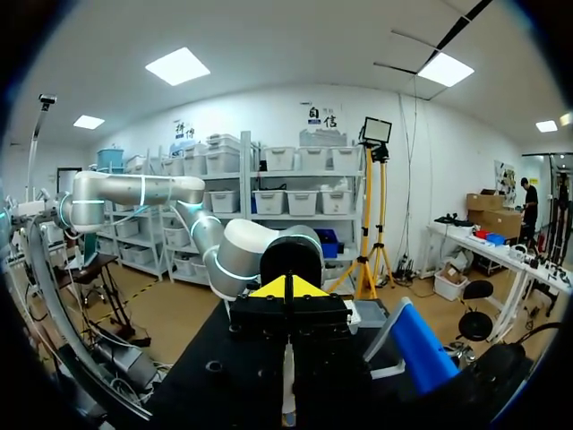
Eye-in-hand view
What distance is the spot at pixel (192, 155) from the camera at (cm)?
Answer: I'd say 182.5 cm.
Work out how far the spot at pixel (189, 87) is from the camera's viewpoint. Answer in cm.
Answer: 189.4 cm from the camera.
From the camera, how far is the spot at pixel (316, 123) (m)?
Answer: It's roughly 2.203 m from the lens.
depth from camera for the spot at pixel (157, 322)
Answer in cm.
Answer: It's 124.9 cm away.
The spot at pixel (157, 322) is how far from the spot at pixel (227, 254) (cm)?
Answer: It's about 182.3 cm.
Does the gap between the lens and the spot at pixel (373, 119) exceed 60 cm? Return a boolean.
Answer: true
